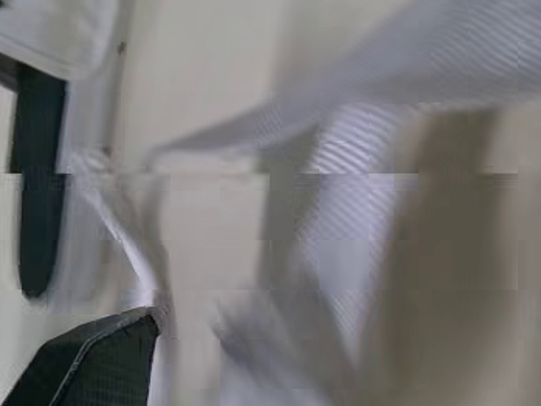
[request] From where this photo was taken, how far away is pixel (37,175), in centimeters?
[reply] About 29.1cm.
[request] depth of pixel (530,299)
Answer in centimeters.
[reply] About 9.9cm.
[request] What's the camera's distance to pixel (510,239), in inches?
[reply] About 4.0in.
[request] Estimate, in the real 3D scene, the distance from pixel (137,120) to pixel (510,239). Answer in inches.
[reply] About 6.6in.
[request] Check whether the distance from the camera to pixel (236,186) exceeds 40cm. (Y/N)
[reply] N.
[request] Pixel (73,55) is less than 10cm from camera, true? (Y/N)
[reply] N.
